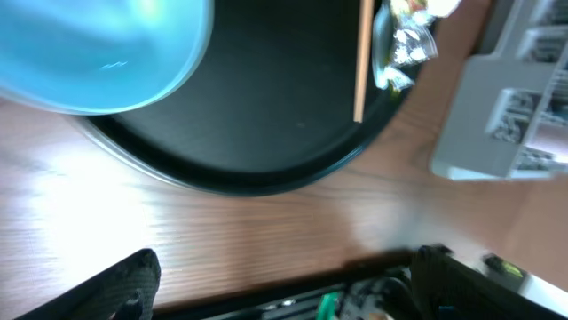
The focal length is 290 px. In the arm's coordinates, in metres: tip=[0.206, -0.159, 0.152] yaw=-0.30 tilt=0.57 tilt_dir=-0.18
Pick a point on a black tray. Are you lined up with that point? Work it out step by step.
Black tray: pixel (253, 132)
Going straight down, the gripper lands at: (172, 136)
Gap right in the image ≈ 0.067 m
Gap up in the image ≈ -0.007 m
Image right, in the arm's axes = (cos(yaw), sin(yaw)) = (cos(-0.30), sin(-0.30)) = (0.955, -0.296)
Image up, in the arm's axes = (-sin(yaw), cos(yaw)) = (0.296, 0.955)
Move = gap right × image right + gap up × image up = 0.067 × (0.955, -0.296) + (-0.007) × (0.296, 0.955) = (0.062, -0.027) m
New position = tip + move = (0.206, -0.159) + (0.062, -0.027) = (0.268, -0.186) m
Length of the move = √(0.062² + (-0.027)²) = 0.068 m
Lined up (within 0.02 m)? 0.068 ≥ 0.02, so no
